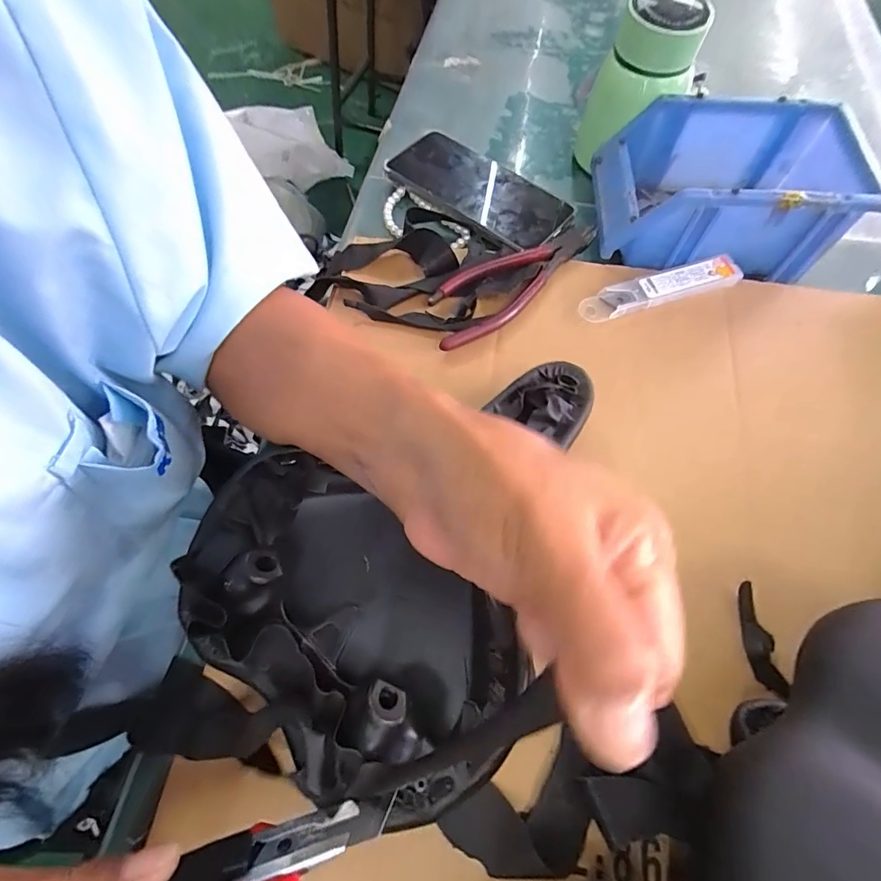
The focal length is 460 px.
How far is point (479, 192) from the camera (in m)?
0.386
